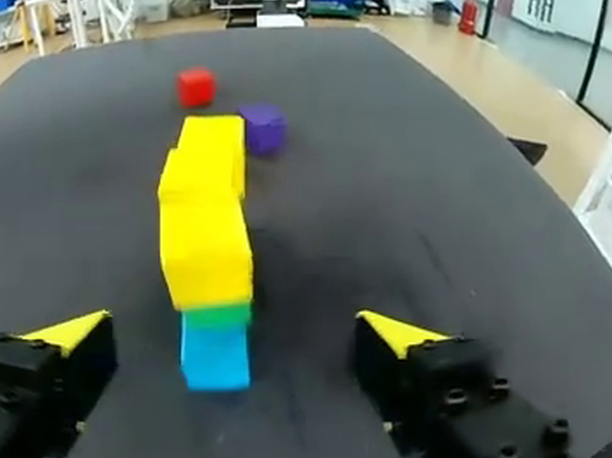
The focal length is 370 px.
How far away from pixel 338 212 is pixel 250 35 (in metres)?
0.44

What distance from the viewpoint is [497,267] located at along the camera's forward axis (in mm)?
239

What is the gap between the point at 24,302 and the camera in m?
0.18

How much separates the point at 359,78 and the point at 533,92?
9.985ft

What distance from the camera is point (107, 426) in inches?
5.59

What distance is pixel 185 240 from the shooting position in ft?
0.40

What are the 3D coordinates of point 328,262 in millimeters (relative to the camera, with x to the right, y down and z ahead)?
(14, 21, 232)

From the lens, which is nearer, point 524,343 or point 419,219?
point 524,343

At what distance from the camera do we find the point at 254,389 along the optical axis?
17.0cm

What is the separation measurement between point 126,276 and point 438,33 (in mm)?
4213

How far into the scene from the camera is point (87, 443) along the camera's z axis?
0.13 m

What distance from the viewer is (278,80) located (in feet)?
1.38

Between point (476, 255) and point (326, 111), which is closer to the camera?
point (476, 255)

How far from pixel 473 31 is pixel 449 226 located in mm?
4640

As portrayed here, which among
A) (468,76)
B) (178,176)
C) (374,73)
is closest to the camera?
(178,176)

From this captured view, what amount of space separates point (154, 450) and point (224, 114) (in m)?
0.31

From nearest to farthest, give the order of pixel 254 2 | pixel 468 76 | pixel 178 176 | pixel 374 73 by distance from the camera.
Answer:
pixel 178 176, pixel 374 73, pixel 468 76, pixel 254 2

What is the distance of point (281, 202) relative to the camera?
0.27 m

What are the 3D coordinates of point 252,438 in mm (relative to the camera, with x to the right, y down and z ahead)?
(-21, 101, 152)

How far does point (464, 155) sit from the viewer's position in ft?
1.10

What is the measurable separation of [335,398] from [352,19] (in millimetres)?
4130

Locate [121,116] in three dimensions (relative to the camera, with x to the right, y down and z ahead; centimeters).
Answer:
(-19.5, -11.9, 33.9)

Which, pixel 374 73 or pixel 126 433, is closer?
pixel 126 433
